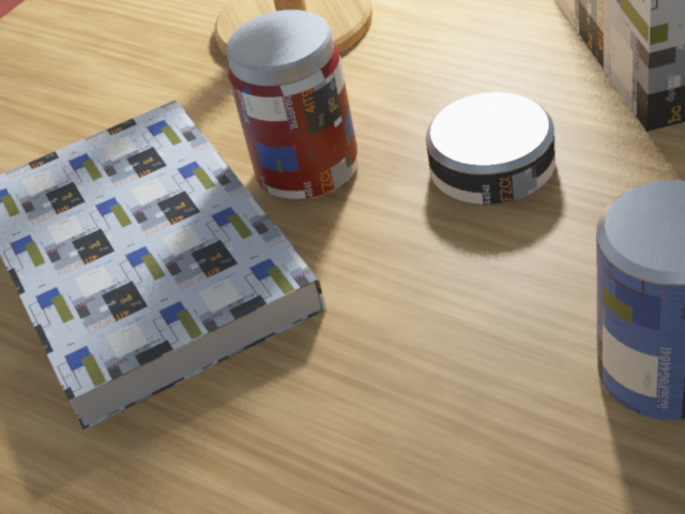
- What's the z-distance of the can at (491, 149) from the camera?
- About 0.734 metres.
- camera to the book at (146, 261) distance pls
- It's roughly 0.719 metres from the lens.
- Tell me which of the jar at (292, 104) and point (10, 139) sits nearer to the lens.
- Should be the jar at (292, 104).
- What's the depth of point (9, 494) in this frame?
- Its depth is about 0.636 metres.
